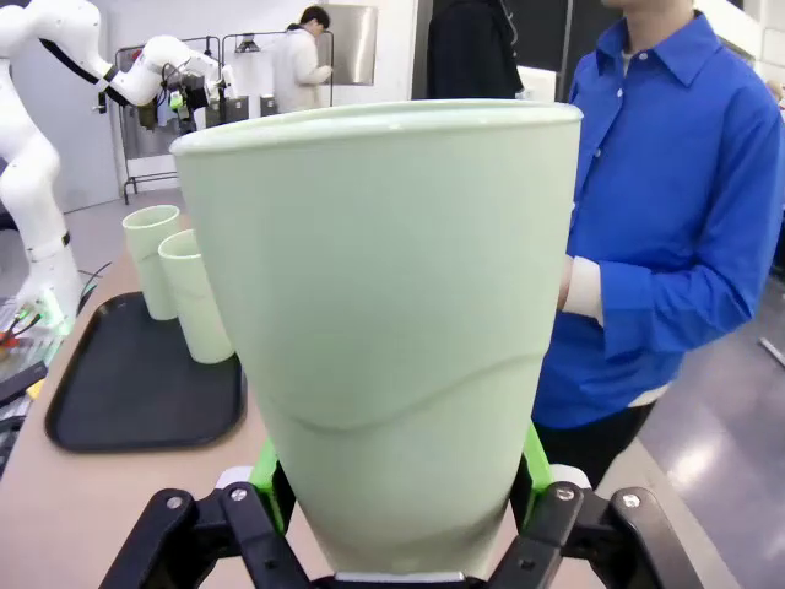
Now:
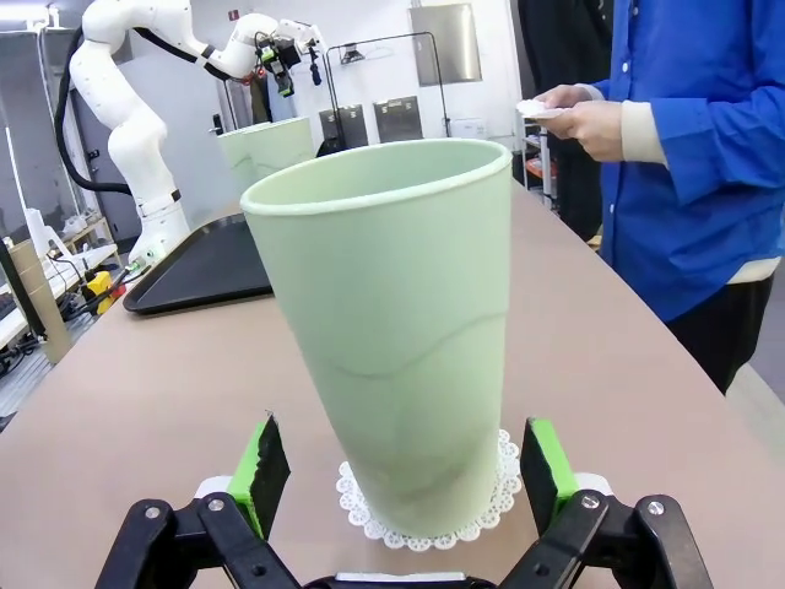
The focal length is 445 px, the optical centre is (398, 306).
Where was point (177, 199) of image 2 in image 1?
[67, 243]
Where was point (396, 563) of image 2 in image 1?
out of view
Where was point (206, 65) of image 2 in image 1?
[107, 89]
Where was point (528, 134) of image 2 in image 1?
hidden
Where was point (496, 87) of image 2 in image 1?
[385, 94]
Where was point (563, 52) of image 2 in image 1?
[465, 84]
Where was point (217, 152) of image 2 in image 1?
[97, 133]
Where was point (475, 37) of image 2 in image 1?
[374, 41]
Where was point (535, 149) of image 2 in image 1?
hidden
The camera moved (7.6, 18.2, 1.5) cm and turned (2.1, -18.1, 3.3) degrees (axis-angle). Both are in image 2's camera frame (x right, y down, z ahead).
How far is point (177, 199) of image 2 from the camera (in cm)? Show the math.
Match in image 1: (67, 243)
Lens distortion: too large to triangulate
Estimated depth ≈ 95.6 cm
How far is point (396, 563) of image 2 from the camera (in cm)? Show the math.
Match in image 1: out of view, so can't triangulate
Estimated depth ≈ 17.6 cm
